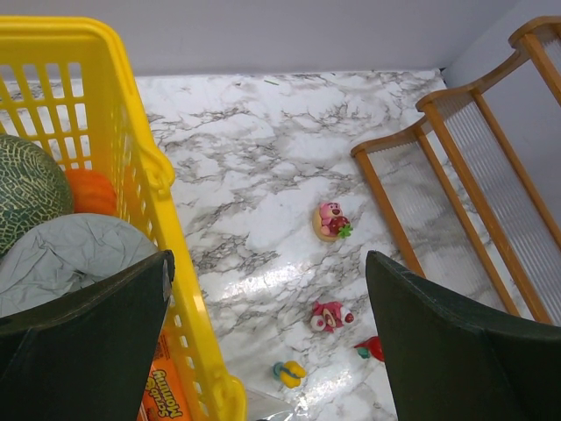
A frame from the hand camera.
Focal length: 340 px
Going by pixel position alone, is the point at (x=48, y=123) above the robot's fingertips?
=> Yes.
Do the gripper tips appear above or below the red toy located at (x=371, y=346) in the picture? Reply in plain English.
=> In the picture, the gripper tips are above the red toy located at (x=371, y=346).
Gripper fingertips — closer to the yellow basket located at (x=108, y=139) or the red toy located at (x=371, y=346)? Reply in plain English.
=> Of the two candidates, the yellow basket and the red toy located at (x=371, y=346), the one nearest the TCP is the yellow basket.
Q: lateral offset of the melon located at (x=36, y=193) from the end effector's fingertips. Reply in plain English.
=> The left-right offset of the melon located at (x=36, y=193) with respect to the end effector is 7.9 inches to the left.
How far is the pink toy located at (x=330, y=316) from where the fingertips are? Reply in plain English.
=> The distance from the fingertips to the pink toy located at (x=330, y=316) is 13.9 inches.
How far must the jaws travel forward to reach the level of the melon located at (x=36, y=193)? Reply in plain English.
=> The fingertips would draw even with the melon located at (x=36, y=193) after a forward move of 4.6 inches.
